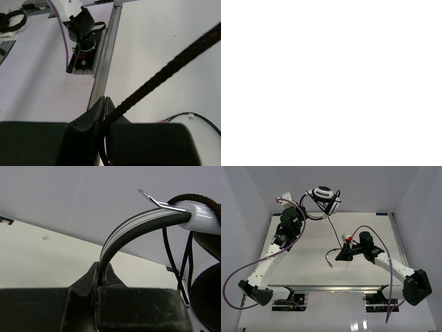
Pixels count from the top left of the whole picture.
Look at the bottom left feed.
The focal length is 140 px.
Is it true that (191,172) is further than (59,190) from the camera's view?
No

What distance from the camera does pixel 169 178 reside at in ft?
1.51

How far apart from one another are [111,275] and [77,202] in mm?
507

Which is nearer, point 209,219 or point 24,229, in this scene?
point 209,219

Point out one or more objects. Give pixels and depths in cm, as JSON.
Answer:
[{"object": "headband", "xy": [138, 225], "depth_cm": 9.9}]

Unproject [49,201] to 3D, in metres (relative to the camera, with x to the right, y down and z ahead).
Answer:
(-0.236, -0.200, 0.547)

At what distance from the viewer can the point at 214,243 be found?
0.365ft

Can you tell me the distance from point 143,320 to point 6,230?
705 millimetres

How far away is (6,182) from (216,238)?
64.4cm

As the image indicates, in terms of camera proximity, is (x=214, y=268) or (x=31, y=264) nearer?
(x=214, y=268)

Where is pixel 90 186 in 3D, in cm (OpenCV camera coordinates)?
(-6.3, -23.4, 49.6)

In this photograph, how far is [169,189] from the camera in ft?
1.61

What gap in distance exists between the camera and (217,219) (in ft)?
0.30

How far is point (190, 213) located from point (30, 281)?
54.9cm

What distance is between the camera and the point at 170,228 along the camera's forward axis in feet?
2.08

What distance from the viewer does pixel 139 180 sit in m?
0.47

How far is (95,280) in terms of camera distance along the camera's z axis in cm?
9.4

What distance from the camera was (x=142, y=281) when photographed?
2.334 feet
